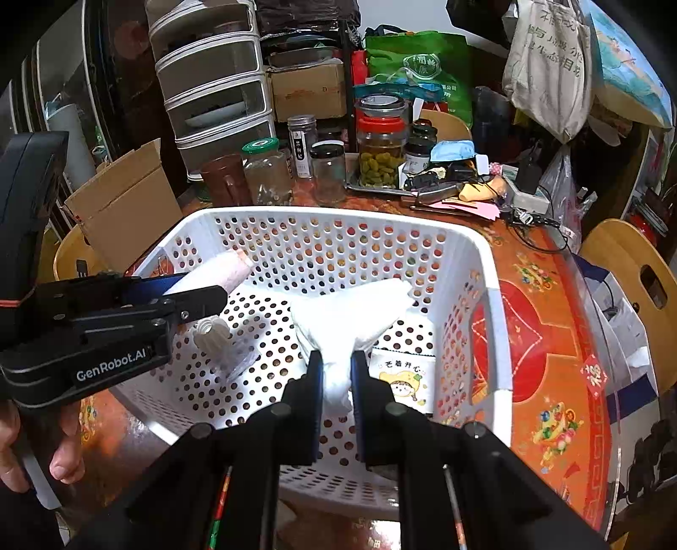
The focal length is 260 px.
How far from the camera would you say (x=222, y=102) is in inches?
15.21

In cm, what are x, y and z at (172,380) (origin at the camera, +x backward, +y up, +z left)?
(-22.5, -9.6, 17.4)

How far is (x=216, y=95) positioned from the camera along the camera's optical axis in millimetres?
365

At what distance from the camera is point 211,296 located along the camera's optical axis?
142 millimetres

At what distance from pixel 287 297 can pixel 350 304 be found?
17.3 cm

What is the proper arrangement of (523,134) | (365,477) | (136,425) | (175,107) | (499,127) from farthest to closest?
(499,127)
(523,134)
(175,107)
(136,425)
(365,477)

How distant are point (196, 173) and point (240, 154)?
14.7cm

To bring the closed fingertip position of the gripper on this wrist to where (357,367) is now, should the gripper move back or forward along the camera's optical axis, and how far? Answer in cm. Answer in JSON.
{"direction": "back", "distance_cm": 2.5}

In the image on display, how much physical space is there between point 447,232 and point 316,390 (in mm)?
170

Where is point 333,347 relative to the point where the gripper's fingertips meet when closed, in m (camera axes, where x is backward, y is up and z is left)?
(0.008, 0.009, 0.002)

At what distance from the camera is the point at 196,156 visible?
449 mm

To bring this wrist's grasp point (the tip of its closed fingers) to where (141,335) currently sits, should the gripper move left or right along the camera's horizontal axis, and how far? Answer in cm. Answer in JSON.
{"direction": "left", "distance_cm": 7.6}

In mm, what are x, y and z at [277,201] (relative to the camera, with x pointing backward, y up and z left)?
(-413, 149, 97)

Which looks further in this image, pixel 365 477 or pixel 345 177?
pixel 345 177

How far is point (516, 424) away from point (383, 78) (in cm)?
94.7

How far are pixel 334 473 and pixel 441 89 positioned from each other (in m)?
0.972

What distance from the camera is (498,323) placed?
0.128 meters

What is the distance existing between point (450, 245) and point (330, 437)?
0.192 metres

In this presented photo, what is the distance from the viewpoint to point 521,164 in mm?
396

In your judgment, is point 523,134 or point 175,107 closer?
point 175,107

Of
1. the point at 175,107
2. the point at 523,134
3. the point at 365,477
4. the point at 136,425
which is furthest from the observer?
the point at 523,134

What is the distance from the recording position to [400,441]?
0.212ft

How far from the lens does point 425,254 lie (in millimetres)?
222

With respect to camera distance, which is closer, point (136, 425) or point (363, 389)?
point (363, 389)

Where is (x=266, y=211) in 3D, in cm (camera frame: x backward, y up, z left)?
(-23.7, 7.6, 6.6)

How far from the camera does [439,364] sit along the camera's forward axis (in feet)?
0.739

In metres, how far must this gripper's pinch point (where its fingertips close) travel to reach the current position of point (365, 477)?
0.120
